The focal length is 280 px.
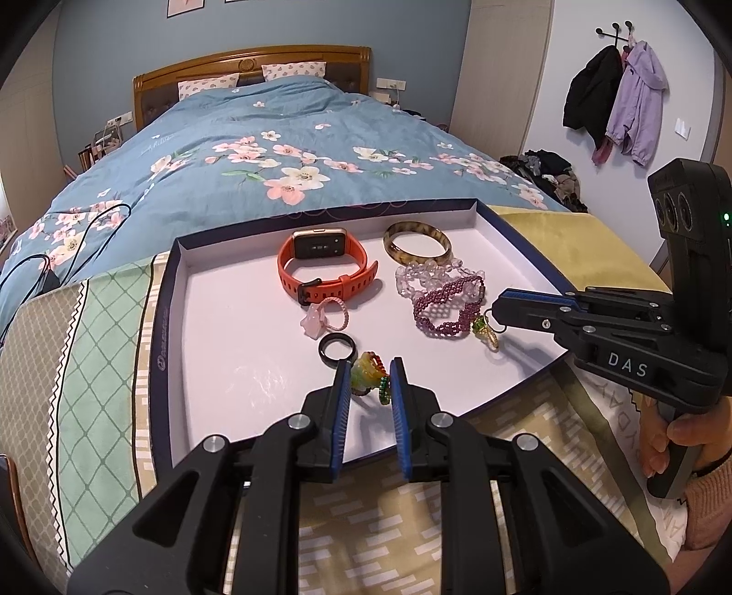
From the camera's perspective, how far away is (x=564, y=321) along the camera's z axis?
0.12m

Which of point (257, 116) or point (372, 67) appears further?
point (372, 67)

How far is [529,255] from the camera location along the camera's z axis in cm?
23.5

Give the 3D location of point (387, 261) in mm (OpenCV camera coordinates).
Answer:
(16, -28, 234)

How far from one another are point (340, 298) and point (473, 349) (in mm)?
97

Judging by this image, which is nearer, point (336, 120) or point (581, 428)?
point (581, 428)

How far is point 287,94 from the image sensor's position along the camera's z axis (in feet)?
4.33

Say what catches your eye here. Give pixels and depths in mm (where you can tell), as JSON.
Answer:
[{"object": "orange rubber-strapped watch", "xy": [320, 270]}, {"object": "green-and-gold pendant", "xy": [485, 331], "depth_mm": 187}, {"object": "rigid mottled bangle", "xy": [417, 240]}, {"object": "yellow-and-green beaded charm", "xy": [366, 376], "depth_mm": 125}, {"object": "tray", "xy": [513, 237], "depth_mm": 249}]

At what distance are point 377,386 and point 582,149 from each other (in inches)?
73.94

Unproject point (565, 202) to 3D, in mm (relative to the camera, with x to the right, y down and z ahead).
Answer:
(1102, -523, 1235)

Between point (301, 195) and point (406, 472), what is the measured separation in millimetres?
433

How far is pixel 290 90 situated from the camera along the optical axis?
52.38 inches

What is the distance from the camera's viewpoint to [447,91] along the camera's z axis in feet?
6.56

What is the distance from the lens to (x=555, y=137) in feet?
4.28

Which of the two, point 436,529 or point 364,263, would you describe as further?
point 364,263

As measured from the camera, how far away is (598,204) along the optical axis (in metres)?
1.17

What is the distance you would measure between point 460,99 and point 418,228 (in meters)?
2.54

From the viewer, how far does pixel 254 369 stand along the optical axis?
15.2cm
